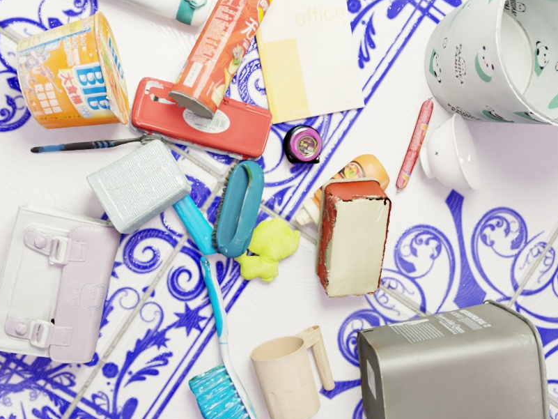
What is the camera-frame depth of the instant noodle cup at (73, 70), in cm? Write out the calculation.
Opposite edges: (96, 12), (125, 124)
Actual size across the view ≈ 15.2 cm
Size in pixels = √((125 - 96)² + (124 - 12)²) = 116 px
Focal length ≈ 640 px
Depth = focal length · actual size / size in pixels = 640 · 15.2 / 116 = 83.9 cm
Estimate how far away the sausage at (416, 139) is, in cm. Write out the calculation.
Opposite edges: (430, 98), (399, 191)
Actual size across the view ≈ 15.1 cm
Size in pixels = √((430 - 399)² + (191 - 98)²) = 98 px
Depth = focal length · actual size / size in pixels = 640 · 15.1 / 98 = 98.6 cm
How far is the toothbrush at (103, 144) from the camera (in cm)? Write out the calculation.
Opposite edges: (30, 151), (160, 138)
Actual size across the view ≈ 18.4 cm
Size in pixels = √((160 - 30)² + (151 - 138)²) = 131 px
Depth = focal length · actual size / size in pixels = 640 · 18.4 / 131 = 89.9 cm
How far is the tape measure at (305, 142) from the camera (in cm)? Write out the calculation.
Opposite edges: (283, 144), (322, 144)
Actual size across the view ≈ 5.9 cm
Size in pixels = 322 - 283 = 39 px
Depth = focal length · actual size / size in pixels = 640 · 5.9 / 39 = 96.8 cm
